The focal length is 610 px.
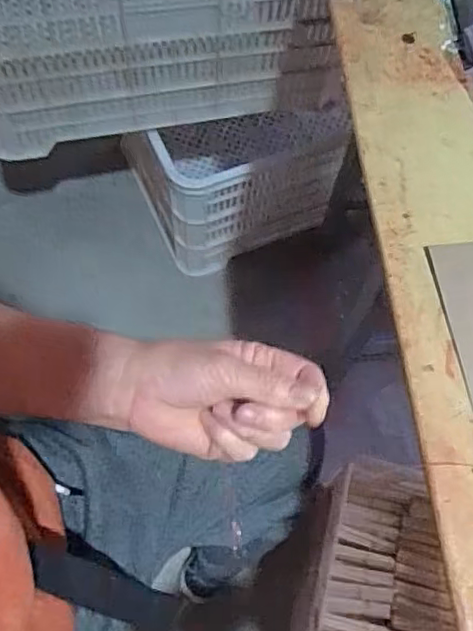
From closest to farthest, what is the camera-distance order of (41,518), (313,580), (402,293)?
(402,293) < (41,518) < (313,580)

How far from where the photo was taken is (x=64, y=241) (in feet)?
4.444

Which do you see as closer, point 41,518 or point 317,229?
point 41,518

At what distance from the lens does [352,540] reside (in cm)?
93.2

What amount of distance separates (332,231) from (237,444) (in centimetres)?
94.7

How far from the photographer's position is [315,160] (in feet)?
3.685

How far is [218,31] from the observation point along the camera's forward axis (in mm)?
861

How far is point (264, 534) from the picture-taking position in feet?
2.451

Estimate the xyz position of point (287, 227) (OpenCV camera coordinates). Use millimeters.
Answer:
(109, -185, 1269)

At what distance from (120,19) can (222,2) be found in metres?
0.138

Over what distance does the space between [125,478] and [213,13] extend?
62.5 centimetres

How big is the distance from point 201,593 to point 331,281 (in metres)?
0.651

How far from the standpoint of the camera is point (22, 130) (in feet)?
3.037

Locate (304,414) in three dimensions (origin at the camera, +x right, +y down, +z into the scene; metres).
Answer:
(0.039, 0.056, 0.345)

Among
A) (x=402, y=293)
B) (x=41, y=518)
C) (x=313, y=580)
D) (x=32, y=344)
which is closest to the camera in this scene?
(x=32, y=344)

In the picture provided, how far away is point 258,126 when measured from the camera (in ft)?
4.581

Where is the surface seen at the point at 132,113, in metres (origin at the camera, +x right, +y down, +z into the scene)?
(-0.159, -0.312, 0.944)

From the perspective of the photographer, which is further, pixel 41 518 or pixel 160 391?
pixel 41 518

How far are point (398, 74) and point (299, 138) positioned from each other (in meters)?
0.904

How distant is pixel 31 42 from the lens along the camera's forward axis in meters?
0.792

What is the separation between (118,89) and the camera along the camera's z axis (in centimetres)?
89.4

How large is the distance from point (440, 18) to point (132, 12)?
413mm

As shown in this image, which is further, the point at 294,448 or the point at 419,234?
the point at 294,448
